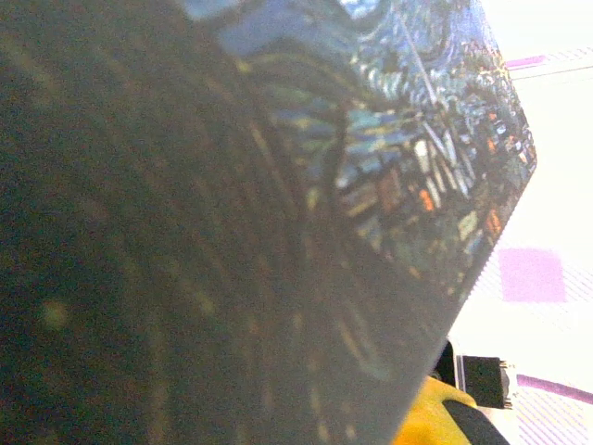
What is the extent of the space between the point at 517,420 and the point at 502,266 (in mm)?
232

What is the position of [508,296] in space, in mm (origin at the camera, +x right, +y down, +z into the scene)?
(349, 117, 580)

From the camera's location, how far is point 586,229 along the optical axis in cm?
56.6

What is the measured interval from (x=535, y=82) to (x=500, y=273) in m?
0.336

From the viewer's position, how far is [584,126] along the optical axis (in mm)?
598

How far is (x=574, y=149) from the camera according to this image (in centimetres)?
59.5

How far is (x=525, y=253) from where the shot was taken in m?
0.586

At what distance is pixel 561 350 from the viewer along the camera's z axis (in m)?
0.542

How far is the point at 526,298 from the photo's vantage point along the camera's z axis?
1.874 ft

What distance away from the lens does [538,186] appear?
602 mm

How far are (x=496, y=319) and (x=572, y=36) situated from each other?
1.491ft

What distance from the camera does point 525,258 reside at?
58.5 centimetres

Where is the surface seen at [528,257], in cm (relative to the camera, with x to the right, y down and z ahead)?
(38.4, 5.4, 58.3)

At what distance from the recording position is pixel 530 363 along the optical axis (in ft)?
1.804

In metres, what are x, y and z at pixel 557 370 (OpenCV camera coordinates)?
(0.397, 0.219, 0.538)

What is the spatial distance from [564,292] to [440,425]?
0.641m
